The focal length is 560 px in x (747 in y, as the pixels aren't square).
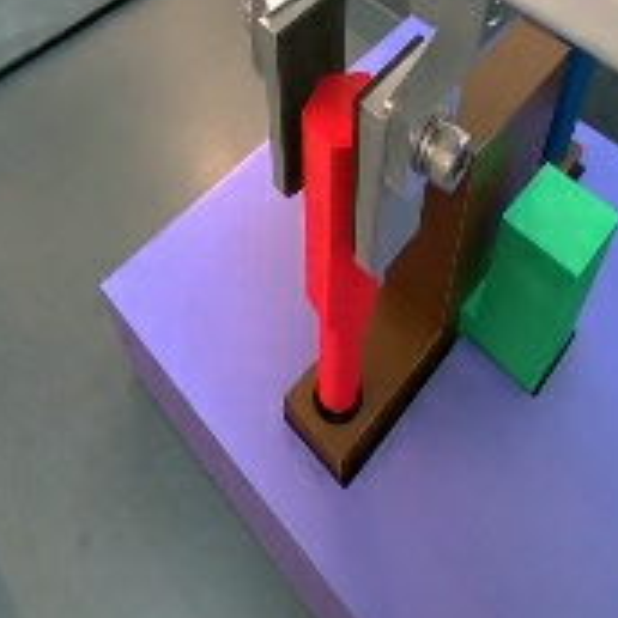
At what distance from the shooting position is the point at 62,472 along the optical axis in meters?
0.272

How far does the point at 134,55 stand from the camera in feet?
1.409

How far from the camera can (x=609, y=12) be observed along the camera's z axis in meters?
0.062

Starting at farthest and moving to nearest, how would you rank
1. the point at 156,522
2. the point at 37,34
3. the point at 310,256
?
the point at 37,34
the point at 156,522
the point at 310,256

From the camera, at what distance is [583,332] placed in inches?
9.36

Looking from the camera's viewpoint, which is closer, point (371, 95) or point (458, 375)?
point (371, 95)

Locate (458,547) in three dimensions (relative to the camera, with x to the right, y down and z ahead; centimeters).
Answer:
(5.3, 6.3, 19.6)

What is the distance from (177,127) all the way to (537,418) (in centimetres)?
27.9

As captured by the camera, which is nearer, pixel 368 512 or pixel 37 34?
pixel 368 512

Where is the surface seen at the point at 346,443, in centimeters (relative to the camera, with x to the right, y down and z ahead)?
(1.4, 3.7, 20.5)

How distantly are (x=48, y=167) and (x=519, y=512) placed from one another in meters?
0.329

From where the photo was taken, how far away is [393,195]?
13.7cm

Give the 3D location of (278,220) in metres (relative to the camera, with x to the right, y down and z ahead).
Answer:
(-0.015, -0.032, 0.272)

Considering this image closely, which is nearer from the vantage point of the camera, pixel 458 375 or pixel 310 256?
pixel 310 256

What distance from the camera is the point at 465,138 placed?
11.7 cm

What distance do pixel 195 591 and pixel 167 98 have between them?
266mm

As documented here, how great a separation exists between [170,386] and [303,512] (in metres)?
0.074

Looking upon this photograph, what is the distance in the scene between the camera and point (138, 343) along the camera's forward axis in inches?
9.85

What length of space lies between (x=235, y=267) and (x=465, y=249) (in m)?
0.107

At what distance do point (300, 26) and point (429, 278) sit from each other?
10.3cm

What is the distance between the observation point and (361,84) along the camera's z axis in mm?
145

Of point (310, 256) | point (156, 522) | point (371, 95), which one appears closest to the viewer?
point (371, 95)

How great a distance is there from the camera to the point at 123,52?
1.419ft
